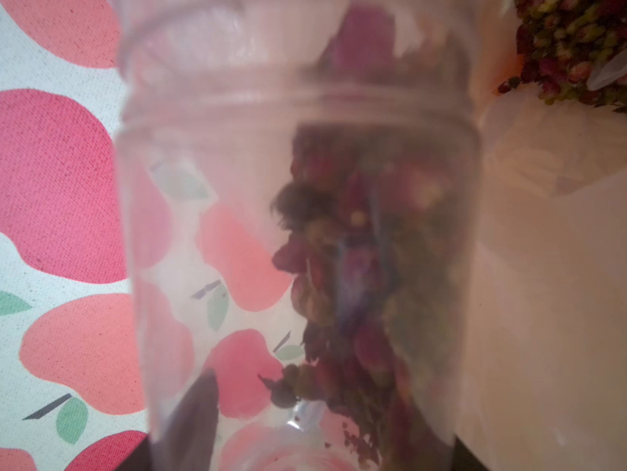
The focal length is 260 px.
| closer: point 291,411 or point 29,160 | point 291,411 |
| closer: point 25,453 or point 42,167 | point 42,167 |
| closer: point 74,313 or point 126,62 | point 126,62 |
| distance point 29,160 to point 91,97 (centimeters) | 7.6 |
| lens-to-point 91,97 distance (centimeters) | 23.1 |
